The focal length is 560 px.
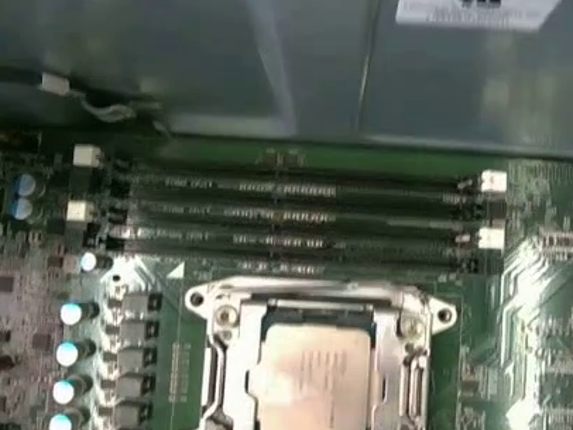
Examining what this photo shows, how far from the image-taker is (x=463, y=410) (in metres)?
0.203

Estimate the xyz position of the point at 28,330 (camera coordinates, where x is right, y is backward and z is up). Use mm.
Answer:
(-98, -219, -44)

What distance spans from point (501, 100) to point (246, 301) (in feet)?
0.369

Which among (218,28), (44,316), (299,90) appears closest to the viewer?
(218,28)

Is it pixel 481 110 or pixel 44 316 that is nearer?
pixel 481 110

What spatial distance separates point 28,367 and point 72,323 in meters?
0.028

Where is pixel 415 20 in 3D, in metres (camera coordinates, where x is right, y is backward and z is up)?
(0.027, -0.117, 0.041)

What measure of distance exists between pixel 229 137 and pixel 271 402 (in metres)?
0.102

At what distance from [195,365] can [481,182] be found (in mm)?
126

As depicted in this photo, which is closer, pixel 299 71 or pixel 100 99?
pixel 299 71

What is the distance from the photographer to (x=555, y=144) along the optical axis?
0.198 metres

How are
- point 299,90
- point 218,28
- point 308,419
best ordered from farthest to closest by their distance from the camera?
1. point 308,419
2. point 299,90
3. point 218,28

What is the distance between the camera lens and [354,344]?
0.660ft

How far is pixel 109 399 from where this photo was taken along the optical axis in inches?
8.38

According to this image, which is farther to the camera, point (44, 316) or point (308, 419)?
point (44, 316)

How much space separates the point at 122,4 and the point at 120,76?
52 millimetres

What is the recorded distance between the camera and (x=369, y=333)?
0.202 metres

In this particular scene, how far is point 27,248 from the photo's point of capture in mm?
223

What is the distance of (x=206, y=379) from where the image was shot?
20.7 cm

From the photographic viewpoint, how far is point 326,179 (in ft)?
0.708

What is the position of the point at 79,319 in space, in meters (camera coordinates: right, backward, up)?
(-0.076, -0.211, -0.039)

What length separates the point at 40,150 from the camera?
0.228 meters

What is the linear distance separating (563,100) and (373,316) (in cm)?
9.8
